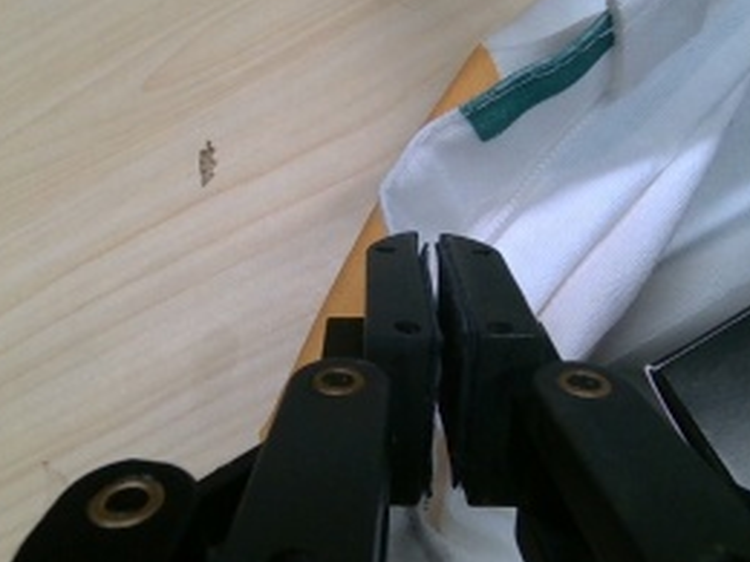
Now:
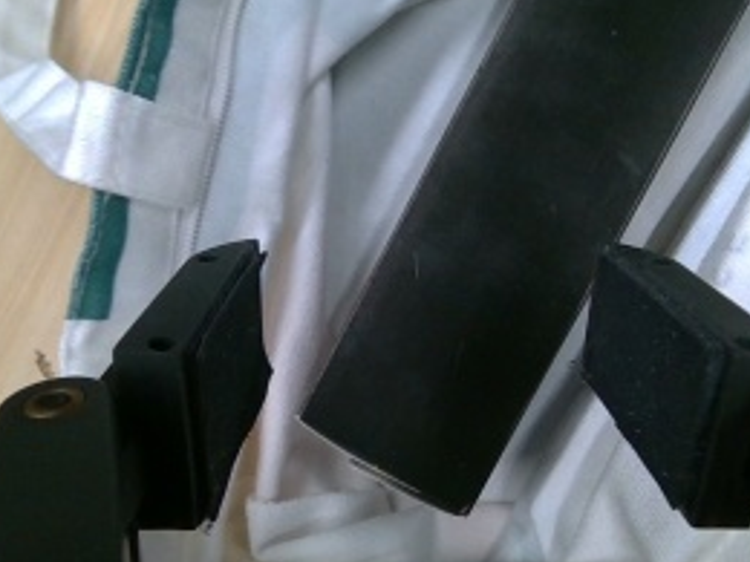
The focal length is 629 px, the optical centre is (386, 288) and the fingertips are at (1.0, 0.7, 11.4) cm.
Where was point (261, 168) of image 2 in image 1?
[682, 99]
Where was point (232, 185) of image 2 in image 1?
[644, 100]
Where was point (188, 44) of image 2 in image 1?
out of view
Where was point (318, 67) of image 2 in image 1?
out of view
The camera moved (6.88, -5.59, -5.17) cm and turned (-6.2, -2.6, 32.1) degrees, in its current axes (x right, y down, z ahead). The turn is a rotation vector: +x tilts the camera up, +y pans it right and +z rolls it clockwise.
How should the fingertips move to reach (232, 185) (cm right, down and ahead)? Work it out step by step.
Same point in image 1: (644, 100)
Lens distortion: small
Corrected for the turn = (644, 100) rotated by (6.2, 2.6, -32.1) degrees = (521, -103)
Parallax in x = 521 - 232 = 289 px
Pixels from centre = 521 - 386 = 135 px
Depth = (focal length * move right - pixels from centre * move ahead) / parallax = (629 * 6.88 - 135 * (-5.17)) / 289 = (4327.52 - (-697.95)) / 289 = 5025.47 / 289 = 17.4 cm
Right of the camera = (x - centre x) * depth / focal length = (232 - 386) * 17.4 / 629 = -4.3 cm
Down from the camera = (y - centre y) * depth / focal length = (185 - 288) * 17.4 / 629 = -2.8 cm
From the fingertips = (right, down, depth) - fingertips = (-4.3, -2.8, 17.4) - (1.0, 0.7, 11.4) = (-5.3, -3.5, 6.0) cm
Between the fingers? no
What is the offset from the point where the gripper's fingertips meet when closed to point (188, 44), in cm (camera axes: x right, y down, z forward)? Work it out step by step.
Same point in image 1: out of view, so can't triangulate
Estimated depth ~ 15.3 cm
Right of the camera = (x - centre x) * depth / focal length = (188 - 386) * 15.3 / 629 = -4.8 cm
Down from the camera = (y - centre y) * depth / focal length = (44 - 288) * 15.3 / 629 = -5.9 cm
From the fingertips = (right, down, depth) - fingertips = (-4.8, -5.9, 15.3) - (1.0, 0.7, 11.4) = (-5.8, -6.6, 3.9) cm
Between the fingers? no
